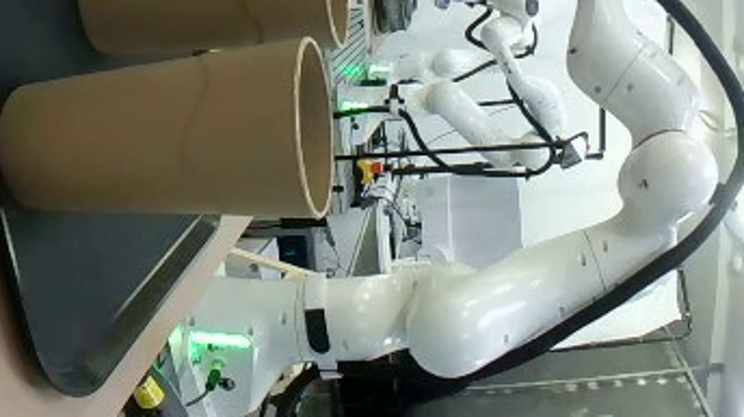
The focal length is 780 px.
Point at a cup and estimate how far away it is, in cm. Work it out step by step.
Position in the image: (221, 132)
Edge pixels: (165, 63), (165, 212)
Apparent span = 212 - 63 = 149 px
Real span ≈ 7.0 cm
Distance from the camera = focal length * real span / apparent span = 780 * 7.0 / 149 = 36.6 cm
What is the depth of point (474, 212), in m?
2.53
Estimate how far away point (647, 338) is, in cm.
397.5
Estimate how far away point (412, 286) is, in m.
0.94
